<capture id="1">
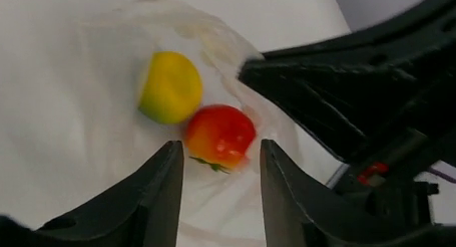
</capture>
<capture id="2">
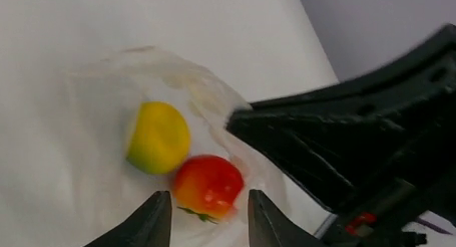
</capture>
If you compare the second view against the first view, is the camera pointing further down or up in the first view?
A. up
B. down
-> B.
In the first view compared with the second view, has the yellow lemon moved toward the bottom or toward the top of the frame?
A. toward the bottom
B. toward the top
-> B.
